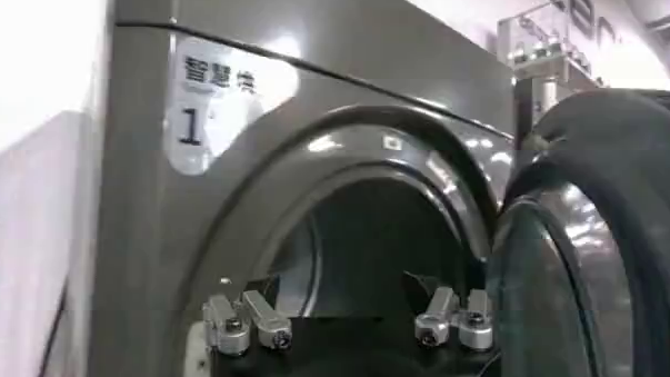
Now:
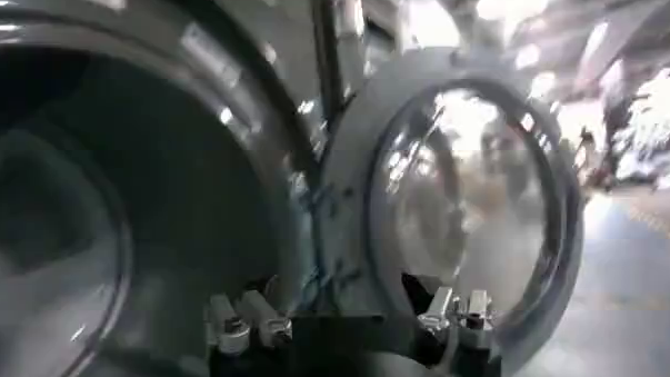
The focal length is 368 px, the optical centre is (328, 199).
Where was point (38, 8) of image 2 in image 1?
[365, 160]
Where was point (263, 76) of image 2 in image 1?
[470, 180]
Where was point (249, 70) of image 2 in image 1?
[462, 177]
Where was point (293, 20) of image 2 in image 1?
[499, 132]
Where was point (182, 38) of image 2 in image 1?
[426, 162]
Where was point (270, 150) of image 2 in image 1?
[470, 237]
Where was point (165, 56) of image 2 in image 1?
[415, 175]
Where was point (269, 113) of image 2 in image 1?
[473, 209]
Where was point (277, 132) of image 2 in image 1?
[476, 224]
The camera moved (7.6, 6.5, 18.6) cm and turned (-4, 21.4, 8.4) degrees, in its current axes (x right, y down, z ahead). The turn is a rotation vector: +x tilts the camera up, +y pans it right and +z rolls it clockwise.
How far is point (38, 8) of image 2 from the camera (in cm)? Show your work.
Same point in image 1: (365, 160)
Lens distortion: small
Without the rotation = (365, 160) rotated by (4, -21.4, -8.4) degrees = (216, 137)
Shift in x = 216 − 38 = 178 px
Pixels from centre = 216 − 328 = -112 px
Depth = (focal length × move right − pixels from centre × move ahead) / shift = (368 × 7.6 − (-112) × 18.6) / 178 = (2796.8 − (-2083.2)) / 178 = 4880 / 178 = 27.4 cm
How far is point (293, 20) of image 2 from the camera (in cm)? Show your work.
Same point in image 1: (499, 132)
Lens distortion: small
Without the rotation = (499, 132) rotated by (4, -21.4, -8.4) degrees = (340, 99)
Shift in y = 99 − 20 = 79 px
Pixels from centre = 99 − 199 = -100 px
Depth = (focal length × move down − pixels from centre × move ahead) / shift = (368 × 6.5 − (-100) × 18.6) / 79 = (2392 − (-1860)) / 79 = 4252 / 79 = 53.8 cm
